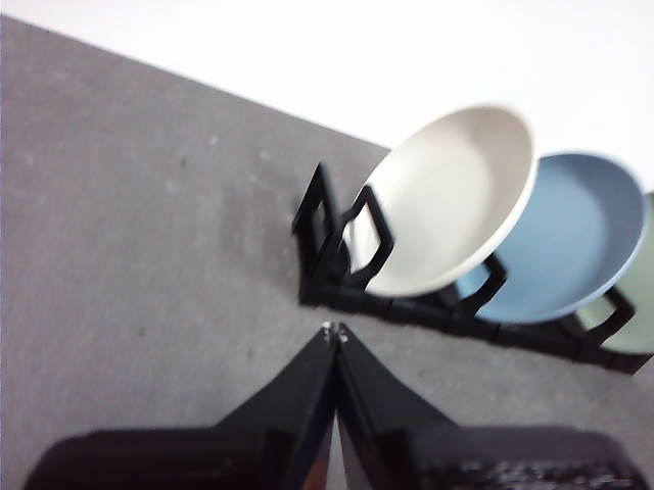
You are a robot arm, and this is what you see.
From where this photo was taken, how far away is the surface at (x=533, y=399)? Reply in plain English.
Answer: The surface at (x=533, y=399) sits 41.8 centimeters from the camera.
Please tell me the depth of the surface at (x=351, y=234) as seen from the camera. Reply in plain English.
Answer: The camera is separated from the surface at (x=351, y=234) by 47.1 centimeters.
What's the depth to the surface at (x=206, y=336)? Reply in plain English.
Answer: The camera is separated from the surface at (x=206, y=336) by 32.3 centimeters.
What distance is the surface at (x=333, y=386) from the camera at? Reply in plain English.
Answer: The camera is separated from the surface at (x=333, y=386) by 11.3 centimeters.
